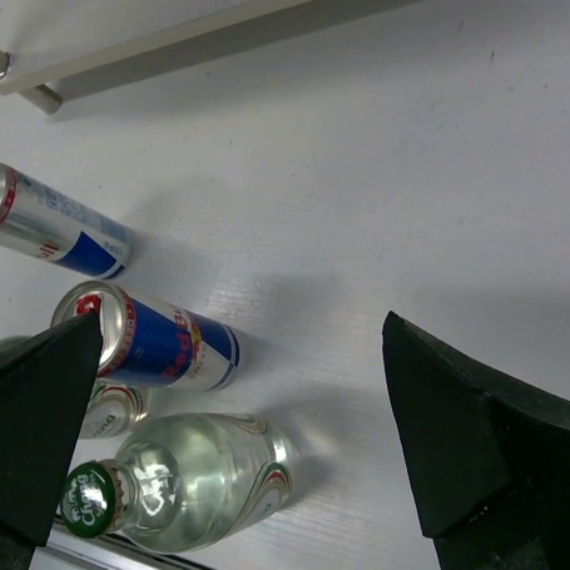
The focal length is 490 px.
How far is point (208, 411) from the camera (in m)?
0.360
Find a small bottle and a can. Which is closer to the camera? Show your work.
Small bottle: pixel (192, 479), depth ≈ 21.7 cm
Can: pixel (5, 207), depth ≈ 31.4 cm
Compare the depths: 21.7 < 31.4
Answer: small bottle
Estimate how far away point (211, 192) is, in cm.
41.1
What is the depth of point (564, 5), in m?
0.331
